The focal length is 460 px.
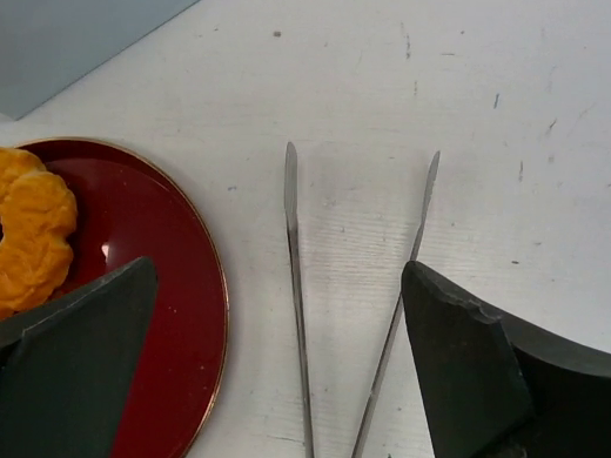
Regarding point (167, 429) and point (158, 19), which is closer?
point (167, 429)

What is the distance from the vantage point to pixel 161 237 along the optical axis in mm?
371

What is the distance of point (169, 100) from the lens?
1.301ft

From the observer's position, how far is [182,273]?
364 mm

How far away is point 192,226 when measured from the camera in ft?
1.208

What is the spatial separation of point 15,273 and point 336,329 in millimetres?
244

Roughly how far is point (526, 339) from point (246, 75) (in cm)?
35.3

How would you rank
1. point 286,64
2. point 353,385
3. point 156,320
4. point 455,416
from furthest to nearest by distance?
point 286,64 → point 156,320 → point 353,385 → point 455,416

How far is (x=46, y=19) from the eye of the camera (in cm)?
33.8

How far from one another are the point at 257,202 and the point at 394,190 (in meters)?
0.108

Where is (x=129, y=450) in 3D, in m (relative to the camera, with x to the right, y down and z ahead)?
(-0.133, 0.167, 0.346)

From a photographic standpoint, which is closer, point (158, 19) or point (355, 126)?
point (355, 126)

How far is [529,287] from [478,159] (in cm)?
10.2

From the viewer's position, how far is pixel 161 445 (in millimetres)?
343

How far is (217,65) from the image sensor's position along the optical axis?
1.301ft

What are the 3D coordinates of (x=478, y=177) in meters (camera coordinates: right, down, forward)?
(0.132, -0.039, 0.352)

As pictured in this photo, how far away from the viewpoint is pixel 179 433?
1.124 feet

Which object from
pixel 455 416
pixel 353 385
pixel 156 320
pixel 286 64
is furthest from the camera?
pixel 286 64

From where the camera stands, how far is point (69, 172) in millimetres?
392

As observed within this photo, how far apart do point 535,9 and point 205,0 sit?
11.10 inches

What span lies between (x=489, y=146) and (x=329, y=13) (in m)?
0.176

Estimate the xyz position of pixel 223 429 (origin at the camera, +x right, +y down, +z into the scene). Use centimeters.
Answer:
(-6.1, 15.0, 34.4)

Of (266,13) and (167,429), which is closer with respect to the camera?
(167,429)
